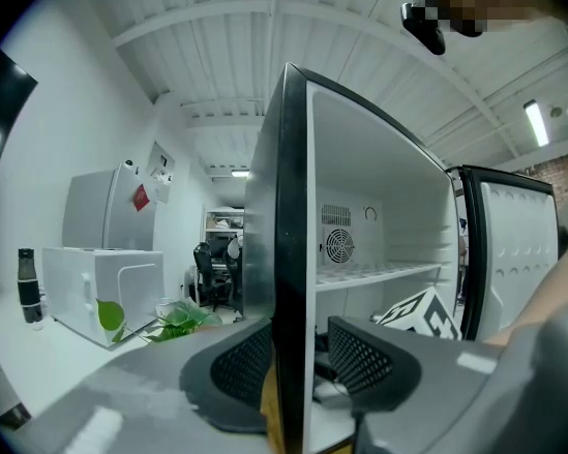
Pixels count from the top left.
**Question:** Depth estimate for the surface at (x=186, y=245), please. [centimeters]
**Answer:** ~252 cm.

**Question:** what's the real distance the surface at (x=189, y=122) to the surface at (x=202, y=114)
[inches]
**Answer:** ~9 in.

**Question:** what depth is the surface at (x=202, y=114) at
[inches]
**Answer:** ~78 in.

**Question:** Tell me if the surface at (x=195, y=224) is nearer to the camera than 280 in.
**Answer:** Yes.

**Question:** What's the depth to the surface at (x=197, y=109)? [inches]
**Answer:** ~73 in.

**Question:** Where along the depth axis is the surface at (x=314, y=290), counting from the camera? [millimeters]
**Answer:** ~102 mm.

